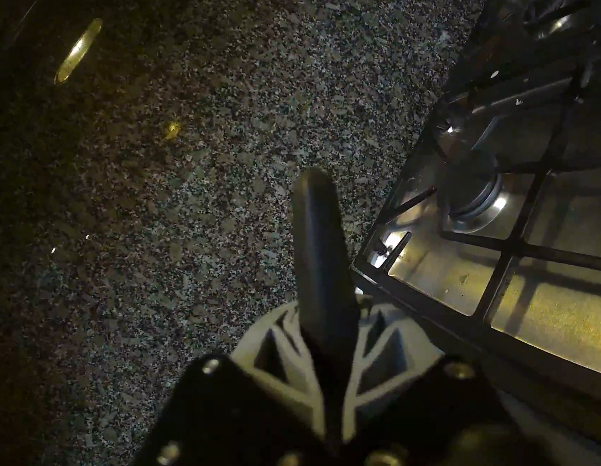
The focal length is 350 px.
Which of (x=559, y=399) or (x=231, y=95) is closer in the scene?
(x=559, y=399)

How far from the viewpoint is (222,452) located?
0.199 feet

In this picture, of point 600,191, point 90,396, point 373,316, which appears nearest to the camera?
point 373,316

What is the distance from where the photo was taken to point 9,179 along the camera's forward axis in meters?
0.415

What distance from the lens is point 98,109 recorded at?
0.434 m

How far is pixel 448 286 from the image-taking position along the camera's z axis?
31.1 centimetres

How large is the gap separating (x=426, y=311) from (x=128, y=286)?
380 millimetres

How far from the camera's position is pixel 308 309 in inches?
4.10

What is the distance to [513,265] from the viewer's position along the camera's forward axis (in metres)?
0.247

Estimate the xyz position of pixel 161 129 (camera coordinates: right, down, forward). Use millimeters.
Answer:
(-188, -136, 456)

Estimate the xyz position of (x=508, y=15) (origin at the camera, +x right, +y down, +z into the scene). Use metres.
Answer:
(0.301, -0.316, 0.426)

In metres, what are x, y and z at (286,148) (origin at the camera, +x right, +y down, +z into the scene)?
(-0.023, -0.121, 0.500)

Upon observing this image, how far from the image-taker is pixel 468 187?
0.347 metres

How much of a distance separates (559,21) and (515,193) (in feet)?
0.781

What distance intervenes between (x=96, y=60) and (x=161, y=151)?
149 millimetres

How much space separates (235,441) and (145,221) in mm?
450

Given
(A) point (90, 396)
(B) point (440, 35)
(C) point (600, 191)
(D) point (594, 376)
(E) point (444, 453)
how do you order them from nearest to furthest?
(E) point (444, 453) → (D) point (594, 376) → (C) point (600, 191) → (A) point (90, 396) → (B) point (440, 35)

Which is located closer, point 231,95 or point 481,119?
point 481,119

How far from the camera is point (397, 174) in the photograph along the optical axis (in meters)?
0.553

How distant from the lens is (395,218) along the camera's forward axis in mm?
456

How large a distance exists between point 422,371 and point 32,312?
53.5 centimetres

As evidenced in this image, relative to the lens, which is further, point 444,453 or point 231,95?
point 231,95

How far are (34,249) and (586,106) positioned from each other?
0.632m
